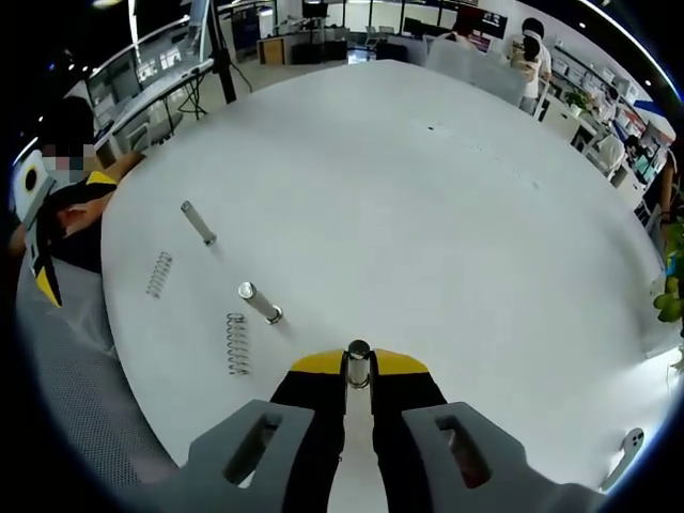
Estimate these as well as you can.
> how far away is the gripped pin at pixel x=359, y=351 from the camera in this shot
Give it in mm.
roughly 115 millimeters
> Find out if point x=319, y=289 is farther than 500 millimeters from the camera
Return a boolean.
false
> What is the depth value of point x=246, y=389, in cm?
roughly 14.4 centimeters
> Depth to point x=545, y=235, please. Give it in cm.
roughly 23.3 centimeters
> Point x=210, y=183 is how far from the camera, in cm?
roughly 27.0 centimeters
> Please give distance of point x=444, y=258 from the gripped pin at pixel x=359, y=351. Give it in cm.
roughly 13.8 centimeters
